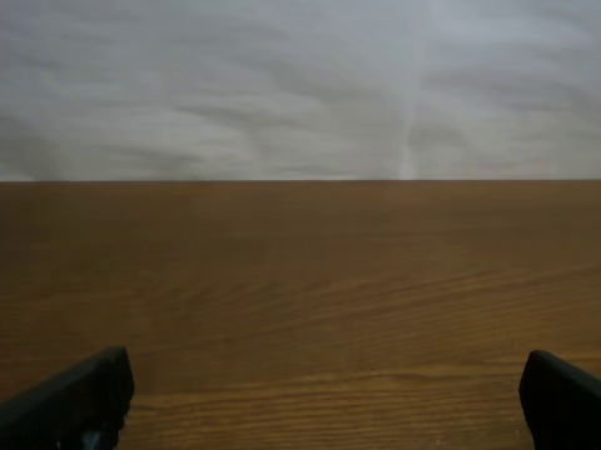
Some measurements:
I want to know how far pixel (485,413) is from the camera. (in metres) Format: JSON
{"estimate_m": 0.29}
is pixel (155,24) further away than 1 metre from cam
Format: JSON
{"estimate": false}
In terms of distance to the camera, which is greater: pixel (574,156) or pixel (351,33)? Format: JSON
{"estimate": "pixel (574,156)"}
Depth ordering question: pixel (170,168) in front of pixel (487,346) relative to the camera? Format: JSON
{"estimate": false}
